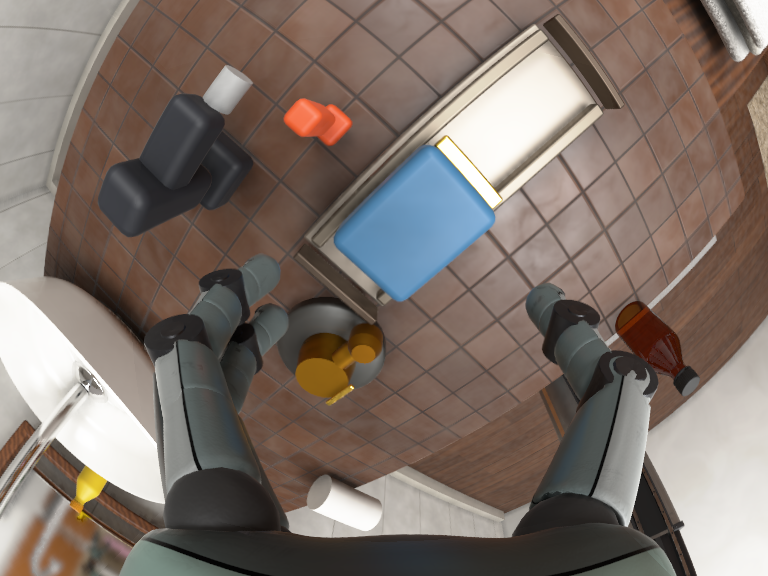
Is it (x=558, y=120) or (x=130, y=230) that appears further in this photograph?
(x=558, y=120)

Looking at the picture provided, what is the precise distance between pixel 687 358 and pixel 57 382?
2.68 metres

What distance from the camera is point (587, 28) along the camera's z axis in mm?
184

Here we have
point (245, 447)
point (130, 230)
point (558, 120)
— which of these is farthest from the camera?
point (558, 120)

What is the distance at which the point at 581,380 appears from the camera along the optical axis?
80mm

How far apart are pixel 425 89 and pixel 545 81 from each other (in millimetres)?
102

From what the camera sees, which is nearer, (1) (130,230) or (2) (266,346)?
(2) (266,346)

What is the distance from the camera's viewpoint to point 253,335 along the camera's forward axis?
4.39 inches

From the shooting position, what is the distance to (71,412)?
36.1 cm

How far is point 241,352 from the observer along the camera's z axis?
10.3 centimetres

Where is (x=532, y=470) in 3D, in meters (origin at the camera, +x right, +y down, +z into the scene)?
(0.991, 1.218, 1.759)

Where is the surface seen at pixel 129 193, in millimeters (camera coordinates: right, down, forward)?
(-139, -52, 133)

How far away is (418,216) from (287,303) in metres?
0.19

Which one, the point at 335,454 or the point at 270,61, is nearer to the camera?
the point at 270,61

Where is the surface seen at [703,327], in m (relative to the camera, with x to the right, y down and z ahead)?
(1.867, 0.231, 1.216)

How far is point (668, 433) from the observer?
1.48 m

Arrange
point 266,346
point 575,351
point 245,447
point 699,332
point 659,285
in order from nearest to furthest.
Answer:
point 245,447 → point 575,351 → point 266,346 → point 659,285 → point 699,332

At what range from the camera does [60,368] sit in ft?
1.27

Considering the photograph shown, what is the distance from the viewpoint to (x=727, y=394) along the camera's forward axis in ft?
4.00

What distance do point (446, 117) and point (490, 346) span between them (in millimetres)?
240

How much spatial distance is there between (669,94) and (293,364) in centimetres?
50.8

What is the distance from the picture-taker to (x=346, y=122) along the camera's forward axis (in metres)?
0.22

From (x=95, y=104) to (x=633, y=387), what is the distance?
19.39 inches
